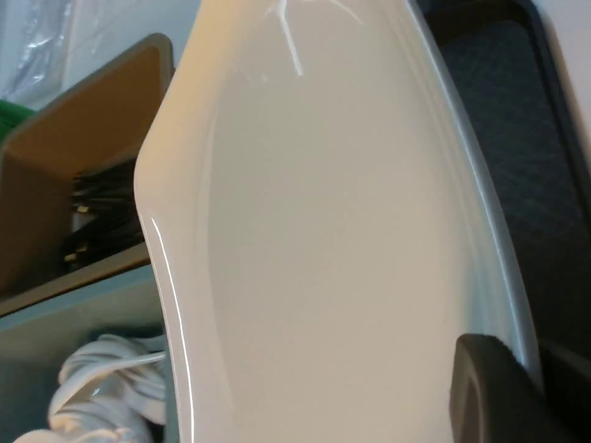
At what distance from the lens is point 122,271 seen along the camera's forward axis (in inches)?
19.03

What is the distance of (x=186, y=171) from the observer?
12.63 inches

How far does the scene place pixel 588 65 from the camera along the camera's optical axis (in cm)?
37.2

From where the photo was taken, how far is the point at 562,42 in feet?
1.271

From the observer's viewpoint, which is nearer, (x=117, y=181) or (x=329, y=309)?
(x=329, y=309)

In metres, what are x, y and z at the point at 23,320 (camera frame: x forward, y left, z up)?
(0.545, 0.264, -0.096)

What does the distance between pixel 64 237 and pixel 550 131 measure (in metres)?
0.562

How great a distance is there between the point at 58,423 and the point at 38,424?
6.08 inches

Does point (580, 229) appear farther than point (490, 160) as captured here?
No

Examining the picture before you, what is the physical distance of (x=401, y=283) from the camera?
0.230m

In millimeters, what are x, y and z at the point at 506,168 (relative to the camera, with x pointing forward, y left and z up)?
(385, -146, 36)

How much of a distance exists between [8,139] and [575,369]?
0.707 metres

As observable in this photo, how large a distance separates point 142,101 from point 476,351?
0.566m

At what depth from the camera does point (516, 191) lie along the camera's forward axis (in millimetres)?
376

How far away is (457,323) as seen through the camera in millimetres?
209

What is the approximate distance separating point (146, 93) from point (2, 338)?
11.61 inches

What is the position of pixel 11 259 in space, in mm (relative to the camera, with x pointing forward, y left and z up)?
(633, 320, -44)

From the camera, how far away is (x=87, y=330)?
558mm

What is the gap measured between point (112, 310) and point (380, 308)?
34.5 centimetres

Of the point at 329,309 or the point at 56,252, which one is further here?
the point at 56,252

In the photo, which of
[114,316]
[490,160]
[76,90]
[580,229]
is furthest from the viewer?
[76,90]

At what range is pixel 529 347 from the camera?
0.346 ft

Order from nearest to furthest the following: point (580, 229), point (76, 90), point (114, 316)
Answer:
point (580, 229)
point (114, 316)
point (76, 90)
